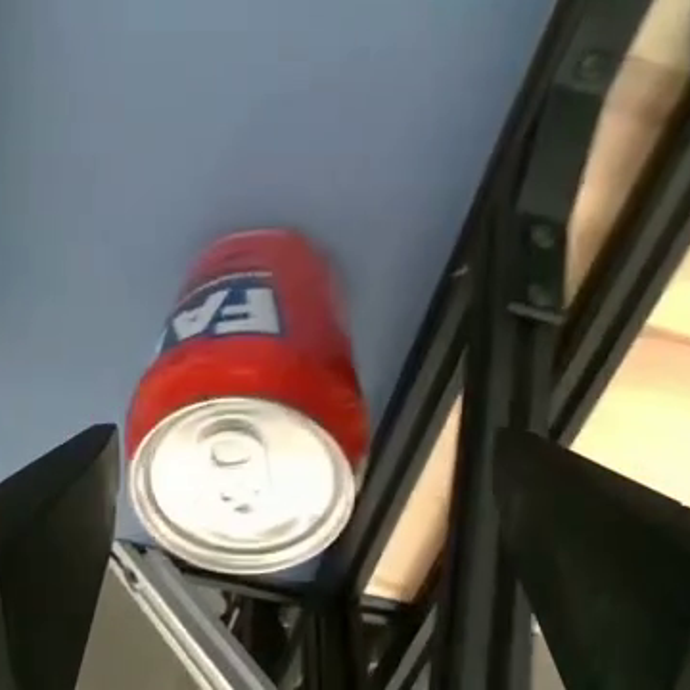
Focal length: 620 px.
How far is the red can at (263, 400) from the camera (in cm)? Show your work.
True size: about 5.8 cm
Edge pixels: (135, 400), (363, 400)
Size in pixels = 363 - 135 = 228 px
Distance = focal length * true size / size in pixels = 620 * 5.8 / 228 = 15.8 cm
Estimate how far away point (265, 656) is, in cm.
30.4
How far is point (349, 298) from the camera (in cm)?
24.8
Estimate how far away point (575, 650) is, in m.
0.081
